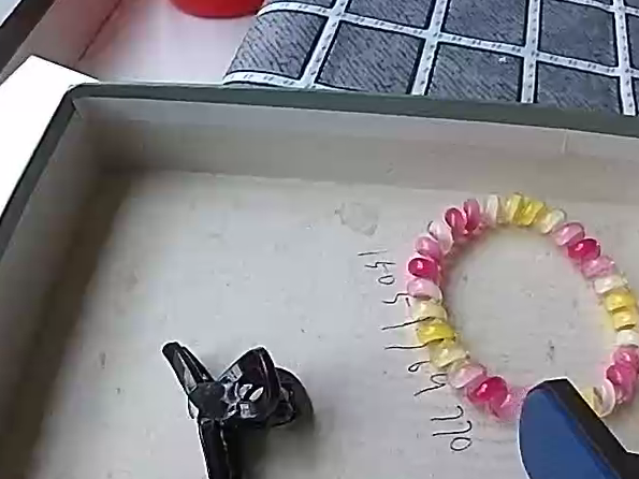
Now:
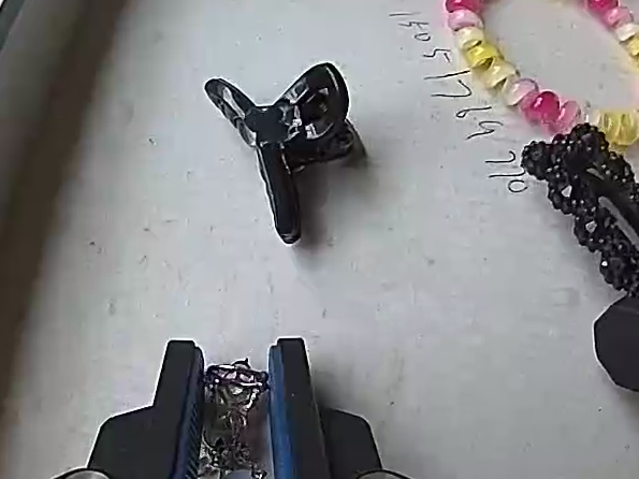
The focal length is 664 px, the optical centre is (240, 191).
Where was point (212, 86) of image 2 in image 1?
[170, 349]
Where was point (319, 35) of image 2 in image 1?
[285, 284]
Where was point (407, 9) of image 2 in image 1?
[377, 247]
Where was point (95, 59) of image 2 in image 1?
[77, 297]
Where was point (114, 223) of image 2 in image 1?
[82, 466]
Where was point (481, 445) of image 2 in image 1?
out of view
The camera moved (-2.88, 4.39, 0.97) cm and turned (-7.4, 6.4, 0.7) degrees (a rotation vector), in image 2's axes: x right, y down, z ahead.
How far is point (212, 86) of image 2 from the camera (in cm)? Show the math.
In image 1: (170, 349)
Lens distortion: small
With the camera's turn undone = (170, 349) rotated by (7.4, -6.4, -0.7) degrees = (98, 264)
Shift in y = 264 - 86 = 178 px
Pixels from centre = 264 - 191 = 73 px
Depth = (focal length · move down - pixels from centre · move ahead) / shift = (664 · 4.39 - 73 · 0.97) / 178 = (2914.96 - 70.81) / 178 = 2844.15 / 178 = 16.0 cm
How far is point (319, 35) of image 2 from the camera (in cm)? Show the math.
In image 1: (285, 284)
Lens distortion: small
With the camera's turn undone = (285, 284) rotated by (7.4, -6.4, -0.7) degrees = (211, 197)
Shift in y = 197 - 35 = 162 px
Pixels from centre = 197 - 191 = 6 px
Depth = (focal length · move down - pixels from centre · move ahead) / shift = (664 · 4.39 - 6 · 0.97) / 162 = (2914.96 - 5.82) / 162 = 2909.14 / 162 = 18.0 cm
